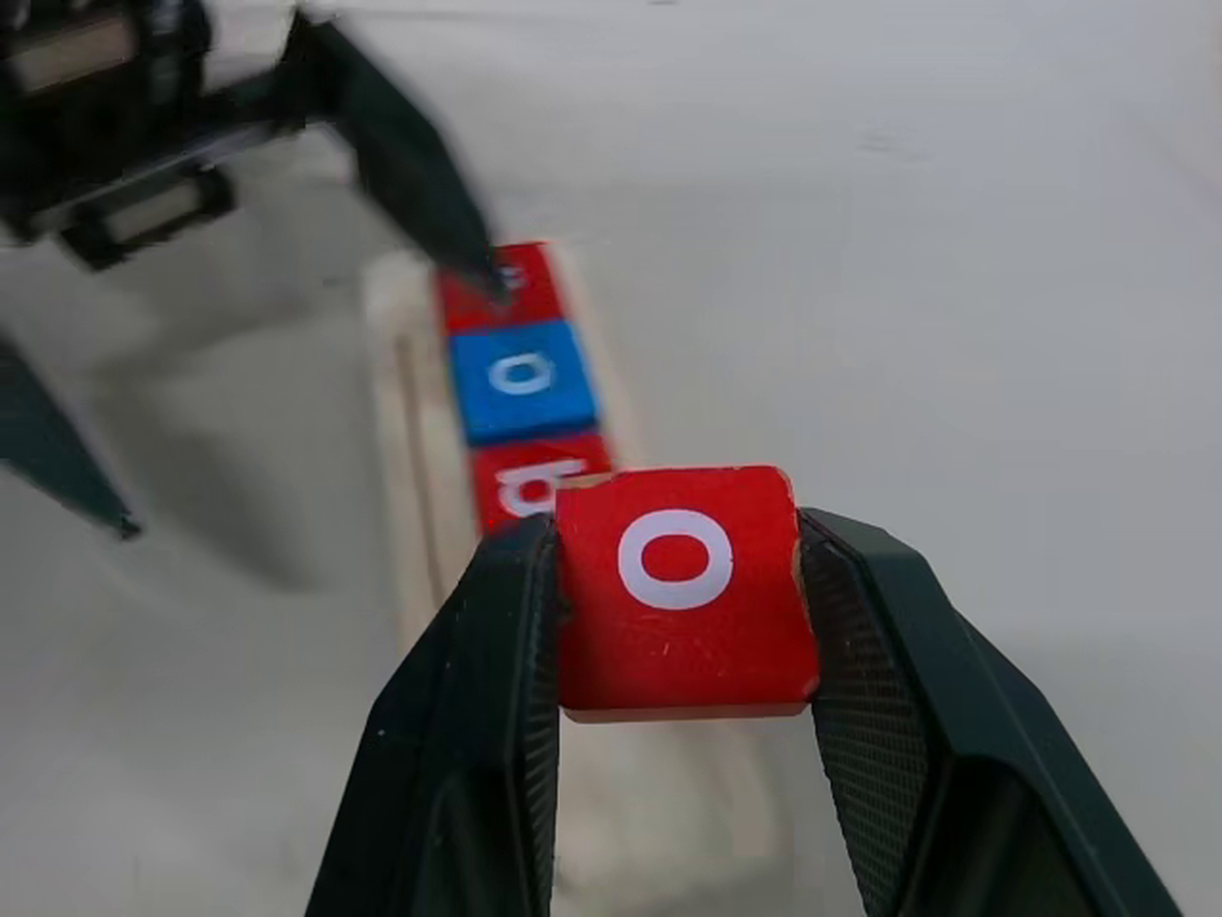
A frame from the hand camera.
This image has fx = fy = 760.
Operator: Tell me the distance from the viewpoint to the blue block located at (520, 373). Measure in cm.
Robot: It's 18.4 centimeters away.
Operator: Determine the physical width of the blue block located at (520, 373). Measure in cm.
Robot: My estimate is 3.1 centimeters.
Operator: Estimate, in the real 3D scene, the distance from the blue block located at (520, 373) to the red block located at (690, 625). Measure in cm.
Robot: Close to 10.8 centimeters.
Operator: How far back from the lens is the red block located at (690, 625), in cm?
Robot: 8.8 centimeters, roughly.
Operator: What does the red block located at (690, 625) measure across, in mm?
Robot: Roughly 28 millimeters.
